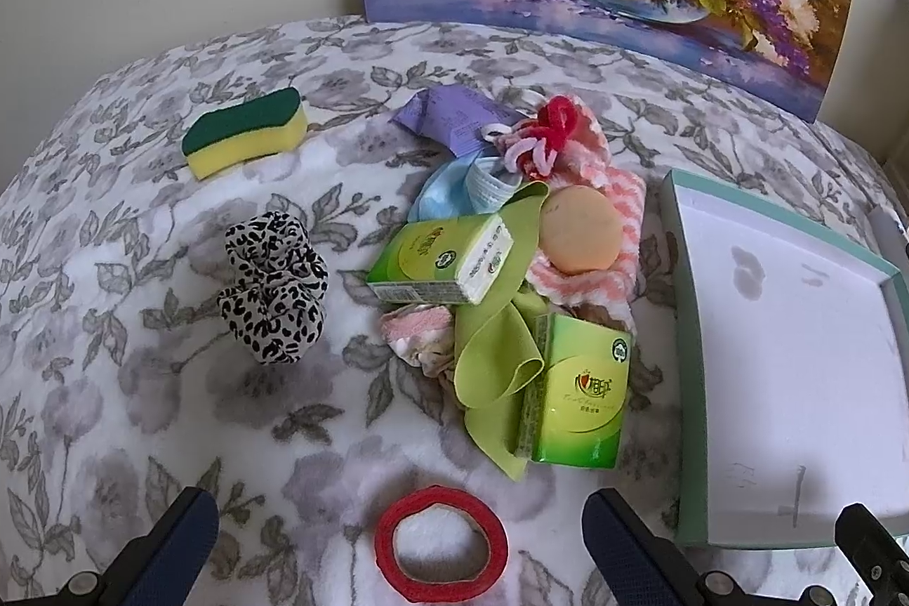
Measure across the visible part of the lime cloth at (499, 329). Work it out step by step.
True span ≈ 3.2 cm
Endpoints: (455, 327), (529, 331)
Apparent span = sqrt((529 - 455)^2 + (331 - 327)^2) = 74 px
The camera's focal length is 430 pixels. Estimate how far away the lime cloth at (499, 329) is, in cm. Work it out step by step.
Depth = focal length * true span / apparent span = 430 * 3.2 / 74 = 18.6 cm
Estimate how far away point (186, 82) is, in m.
0.39
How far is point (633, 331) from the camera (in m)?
0.19
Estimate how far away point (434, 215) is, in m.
0.23
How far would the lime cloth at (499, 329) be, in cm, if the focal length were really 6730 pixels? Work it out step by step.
Depth = focal length * true span / apparent span = 6730 * 3.2 / 74 = 291.0 cm
